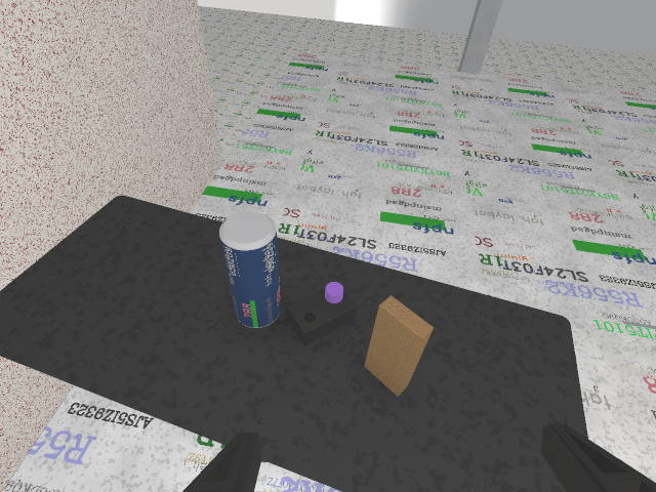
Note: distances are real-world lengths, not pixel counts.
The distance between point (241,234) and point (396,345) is 17cm.
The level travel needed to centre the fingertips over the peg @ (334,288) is 23cm.
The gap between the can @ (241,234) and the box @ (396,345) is 11cm.
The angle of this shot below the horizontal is 45 deg.
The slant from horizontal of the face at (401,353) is 90 deg.
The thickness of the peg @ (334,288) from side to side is 2cm.
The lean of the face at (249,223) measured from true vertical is 90 deg.
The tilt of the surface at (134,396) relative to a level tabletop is 0 deg.
